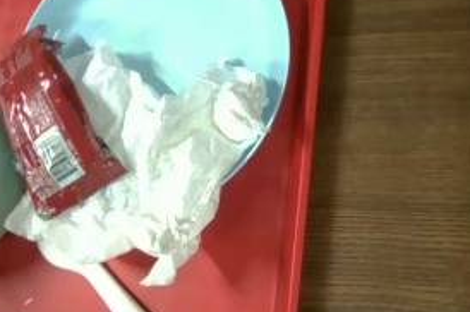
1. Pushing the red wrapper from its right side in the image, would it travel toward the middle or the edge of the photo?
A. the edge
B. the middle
A
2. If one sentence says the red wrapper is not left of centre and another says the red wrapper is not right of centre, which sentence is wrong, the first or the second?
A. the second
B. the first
B
